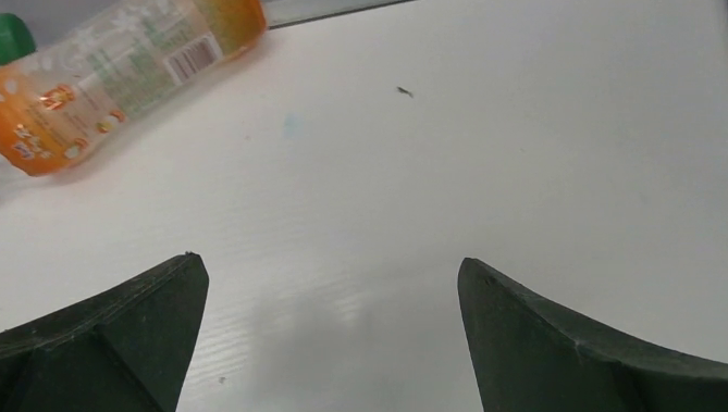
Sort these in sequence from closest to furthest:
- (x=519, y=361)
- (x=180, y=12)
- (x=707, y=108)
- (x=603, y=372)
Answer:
(x=603, y=372) → (x=519, y=361) → (x=180, y=12) → (x=707, y=108)

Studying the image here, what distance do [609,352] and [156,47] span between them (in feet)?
0.90

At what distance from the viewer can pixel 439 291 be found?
306mm

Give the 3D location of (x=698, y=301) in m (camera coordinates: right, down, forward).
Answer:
(0.224, 0.064, 0.322)

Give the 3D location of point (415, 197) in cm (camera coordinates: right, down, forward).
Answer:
(3.4, -0.6, 32.1)

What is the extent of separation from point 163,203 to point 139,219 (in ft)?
0.06

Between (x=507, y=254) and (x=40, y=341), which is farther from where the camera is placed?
(x=507, y=254)

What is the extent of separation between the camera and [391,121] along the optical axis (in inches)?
13.11

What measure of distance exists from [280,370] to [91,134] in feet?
0.59

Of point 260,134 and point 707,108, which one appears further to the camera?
point 707,108

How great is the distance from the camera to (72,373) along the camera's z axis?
2.99 inches

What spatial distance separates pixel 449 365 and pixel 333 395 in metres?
0.07

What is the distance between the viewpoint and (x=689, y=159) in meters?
0.35

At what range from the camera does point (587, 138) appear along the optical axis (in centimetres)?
34.5

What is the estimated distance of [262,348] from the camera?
0.29 meters

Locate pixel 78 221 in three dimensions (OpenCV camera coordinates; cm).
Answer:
(-18.4, 1.0, 29.4)

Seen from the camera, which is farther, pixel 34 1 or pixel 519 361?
pixel 34 1

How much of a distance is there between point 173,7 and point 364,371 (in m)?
0.24

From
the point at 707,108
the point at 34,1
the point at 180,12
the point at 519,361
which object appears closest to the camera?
the point at 519,361

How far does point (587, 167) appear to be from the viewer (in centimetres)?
33.9

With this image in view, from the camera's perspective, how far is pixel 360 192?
12.51 inches

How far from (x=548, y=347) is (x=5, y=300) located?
321 millimetres

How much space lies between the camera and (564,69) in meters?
0.36
